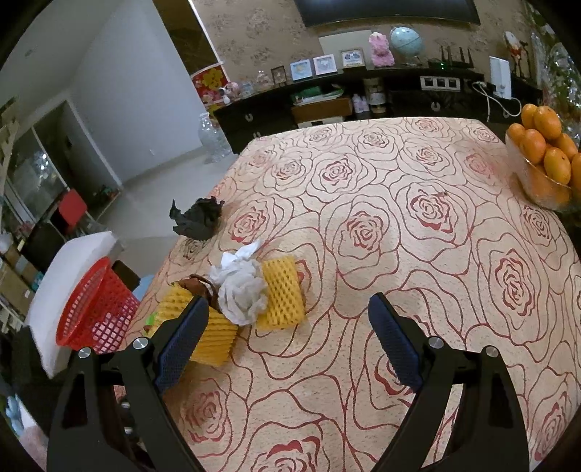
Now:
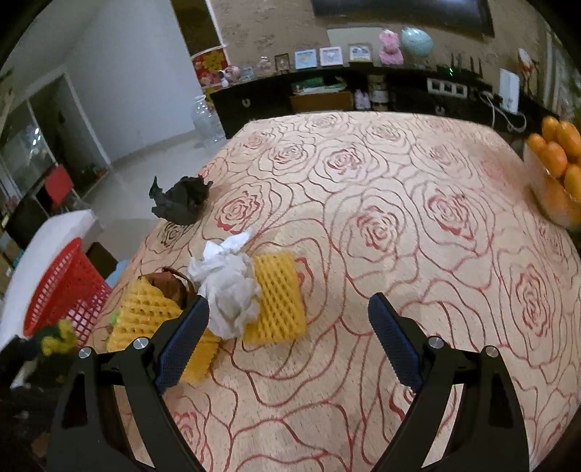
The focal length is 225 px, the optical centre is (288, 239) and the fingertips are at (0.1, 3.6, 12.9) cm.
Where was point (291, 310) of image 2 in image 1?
[292, 301]
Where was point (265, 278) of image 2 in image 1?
[271, 278]
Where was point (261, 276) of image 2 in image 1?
[268, 276]
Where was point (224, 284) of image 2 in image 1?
[239, 283]
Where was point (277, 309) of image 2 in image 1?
[281, 301]
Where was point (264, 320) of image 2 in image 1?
[272, 310]
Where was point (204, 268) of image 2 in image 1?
[222, 273]
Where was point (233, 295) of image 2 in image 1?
[246, 291]
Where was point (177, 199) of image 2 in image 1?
[195, 219]
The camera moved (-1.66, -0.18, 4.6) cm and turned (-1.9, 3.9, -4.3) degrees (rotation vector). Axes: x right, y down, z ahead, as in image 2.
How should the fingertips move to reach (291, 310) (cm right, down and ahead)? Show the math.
Same point in image 1: (292, 301)
Lens distortion: small
Without the rotation = (292, 301) rotated by (1.9, -3.9, 4.3) degrees = (272, 293)
Disparity in x = 272 - 291 = -19 px
Pixels from centre = 272 - 288 = -16 px
Depth = (focal length * move right - pixels from centre * move ahead) / disparity = (225 * (-1.66) - (-16) * 4.6) / (-19) = (-373.5 - (-73.6)) / (-19) = -299.9 / (-19) = 15.8 cm
Right of the camera ≈ 0.2 cm
Down from the camera ≈ 5.2 cm
Offset = (right, down, depth) - fingertips = (0.2, 5.2, 15.8) - (0.1, 3.6, 12.9) = (0.1, 1.6, 2.9) cm
Would closing now pinch that exact spot? no
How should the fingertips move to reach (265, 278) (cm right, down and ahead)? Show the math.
Same point in image 1: (271, 278)
Lens distortion: small
Without the rotation = (271, 278) rotated by (1.9, -3.9, 4.3) degrees = (253, 269)
Disparity in x = 253 - 265 = -12 px
Pixels from centre = 253 - 288 = -35 px
Depth = (focal length * move right - pixels from centre * move ahead) / disparity = (225 * (-1.66) - (-35) * 4.6) / (-12) = (-373.5 - (-161)) / (-12) = -212.5 / (-12) = 17.7 cm
Right of the camera = (x - centre x) * depth / focal length = (265 - 288) * 17.7 / 225 = -1.8 cm
Down from the camera = (y - centre y) * depth / focal length = (278 - 239) * 17.7 / 225 = 3.1 cm
Offset = (right, down, depth) - fingertips = (-1.8, 3.1, 17.7) - (0.1, 3.6, 12.9) = (-1.9, -0.5, 4.8) cm
Would closing now pinch that exact spot? no
